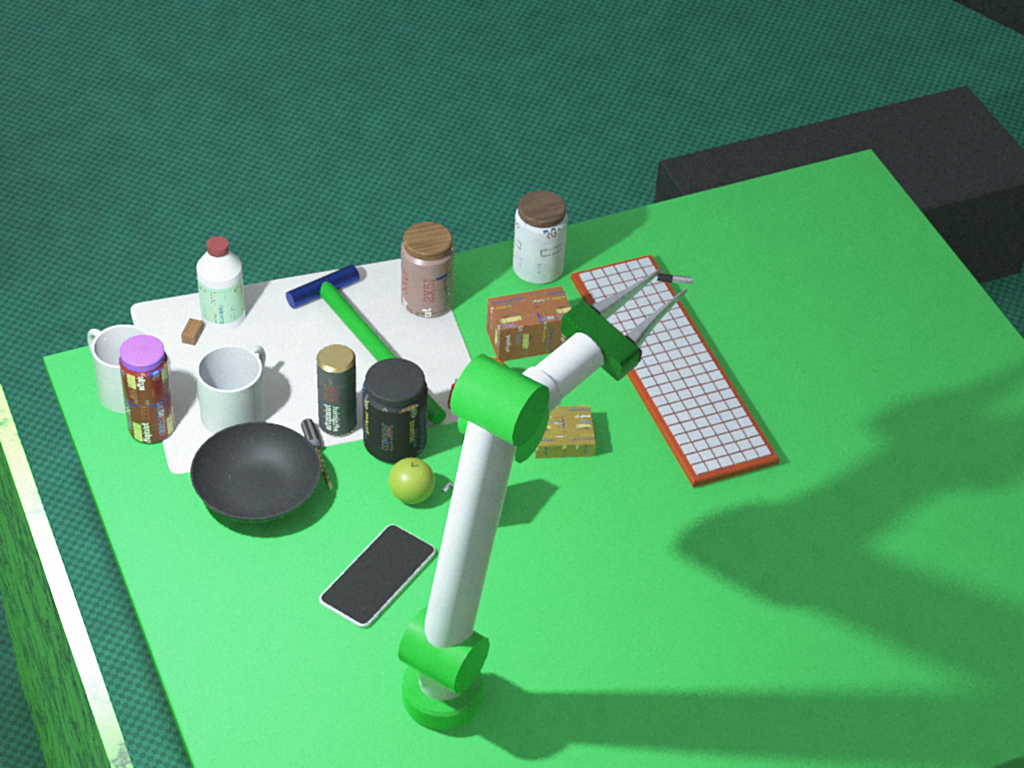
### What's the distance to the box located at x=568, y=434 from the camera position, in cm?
293

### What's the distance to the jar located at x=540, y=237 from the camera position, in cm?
309

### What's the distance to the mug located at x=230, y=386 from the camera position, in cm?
298

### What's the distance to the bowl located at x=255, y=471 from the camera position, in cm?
288

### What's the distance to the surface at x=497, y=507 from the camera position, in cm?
244

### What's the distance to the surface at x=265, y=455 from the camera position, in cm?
290

